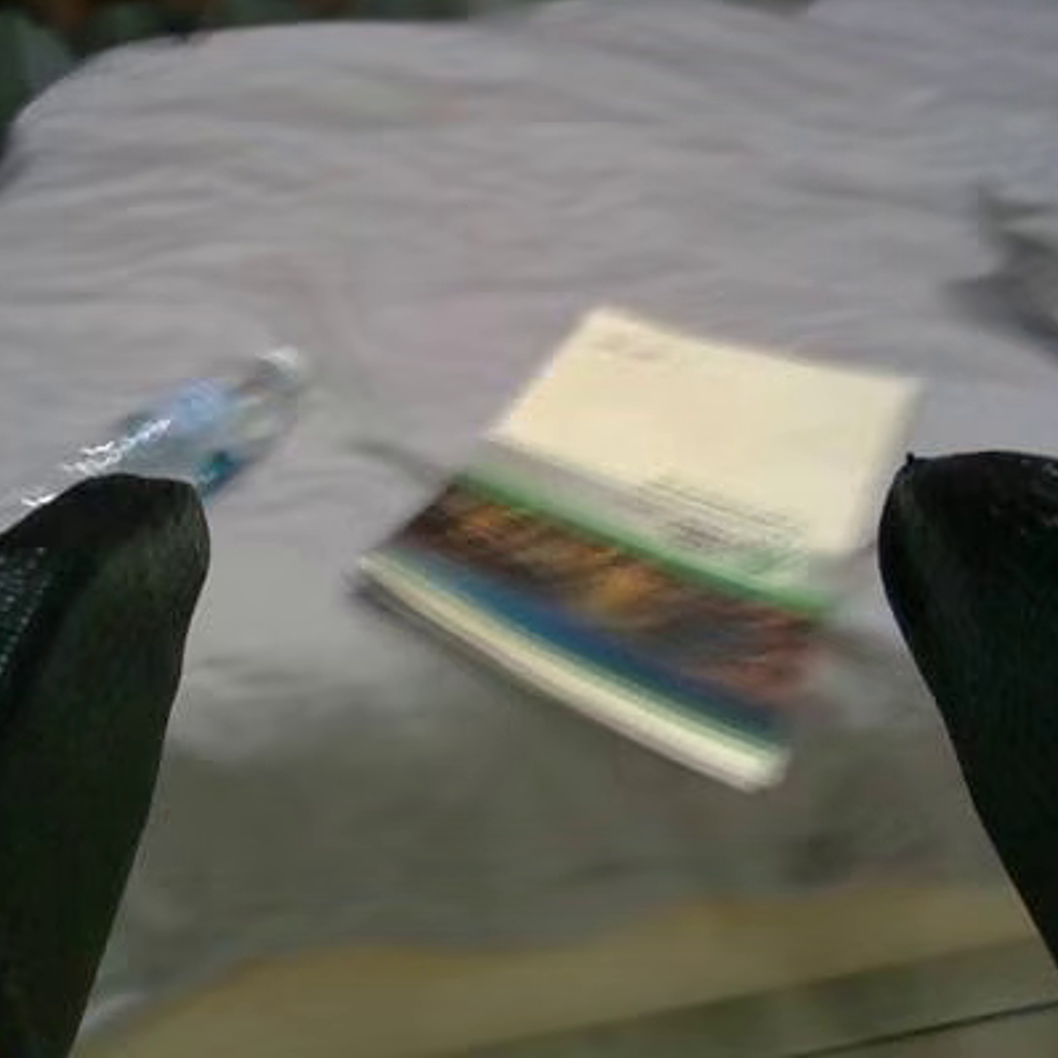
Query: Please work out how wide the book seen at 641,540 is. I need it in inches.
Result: 8.1 in.
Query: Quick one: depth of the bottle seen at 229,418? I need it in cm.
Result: 62.5 cm.
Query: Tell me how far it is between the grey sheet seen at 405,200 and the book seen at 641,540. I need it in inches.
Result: 17.9 in.
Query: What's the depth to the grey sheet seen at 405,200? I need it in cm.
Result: 90.8 cm.
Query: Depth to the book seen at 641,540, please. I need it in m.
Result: 0.554 m.
